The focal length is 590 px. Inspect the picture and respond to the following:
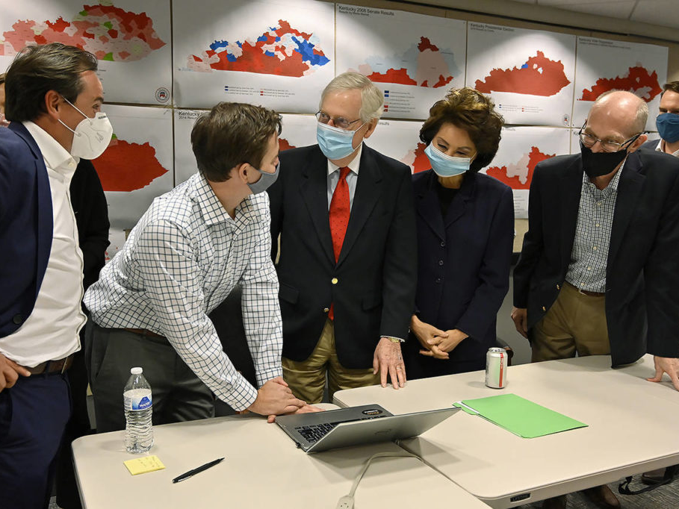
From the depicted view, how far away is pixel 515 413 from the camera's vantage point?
177cm

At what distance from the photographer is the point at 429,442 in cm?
158

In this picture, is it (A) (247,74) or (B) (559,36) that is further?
(B) (559,36)

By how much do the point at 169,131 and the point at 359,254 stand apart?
145 cm

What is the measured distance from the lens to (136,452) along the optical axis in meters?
1.45

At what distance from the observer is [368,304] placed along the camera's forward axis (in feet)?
7.12

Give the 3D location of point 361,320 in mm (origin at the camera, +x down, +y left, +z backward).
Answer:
(242, -81, -2159)

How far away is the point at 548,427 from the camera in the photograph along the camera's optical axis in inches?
66.0

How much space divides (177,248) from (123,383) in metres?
0.49

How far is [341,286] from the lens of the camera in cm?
213

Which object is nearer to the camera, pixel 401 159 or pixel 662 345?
pixel 662 345

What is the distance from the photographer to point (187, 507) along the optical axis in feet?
3.96

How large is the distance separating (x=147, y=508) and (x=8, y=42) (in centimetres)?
232

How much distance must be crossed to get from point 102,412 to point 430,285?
48.6 inches

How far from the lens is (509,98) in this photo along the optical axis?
402cm

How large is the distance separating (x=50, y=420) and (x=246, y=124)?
3.04ft

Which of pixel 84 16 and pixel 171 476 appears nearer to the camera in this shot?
pixel 171 476

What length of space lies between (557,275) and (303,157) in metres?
1.12

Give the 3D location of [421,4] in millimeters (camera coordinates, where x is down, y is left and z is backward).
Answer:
(-1536, -504, -3641)

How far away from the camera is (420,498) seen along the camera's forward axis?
1287 mm

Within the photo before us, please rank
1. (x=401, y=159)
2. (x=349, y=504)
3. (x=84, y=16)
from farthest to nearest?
(x=401, y=159), (x=84, y=16), (x=349, y=504)

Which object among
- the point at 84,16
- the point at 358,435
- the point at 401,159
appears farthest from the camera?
the point at 401,159

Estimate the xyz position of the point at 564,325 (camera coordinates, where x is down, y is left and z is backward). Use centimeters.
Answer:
(30, -93, -247)
